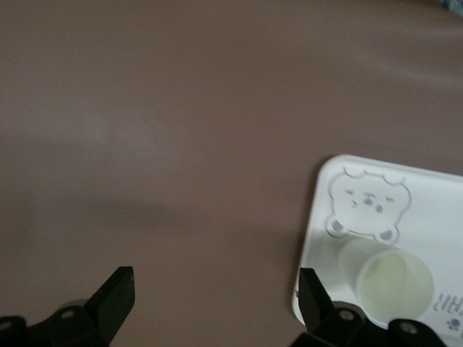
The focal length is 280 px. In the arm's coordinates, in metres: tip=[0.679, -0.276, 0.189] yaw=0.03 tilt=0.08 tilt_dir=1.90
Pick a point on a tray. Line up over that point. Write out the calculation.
Tray: at (434, 202)
Going straight down, the gripper lands at: (229, 223)
Gap right in the picture ≈ 0.257 m
Gap up in the picture ≈ 0.022 m
Picture right, in the arm's axes = (cos(yaw), sin(yaw)) = (cos(0.03), sin(0.03)) = (1.000, 0.030)
Picture up, in the arm's axes = (-sin(yaw), cos(yaw)) = (-0.030, 1.000)
Move = gap right × picture right + gap up × picture up = 0.257 × (1.000, 0.030) + 0.022 × (-0.030, 1.000) = (0.256, 0.030) m
Target = tip + move = (0.679, -0.276) + (0.256, 0.030) = (0.935, -0.246) m
Distance to move = √(0.256² + 0.030²) = 0.258 m
Already lined up (within 0.02 m)? 0.258 ≥ 0.02, so no
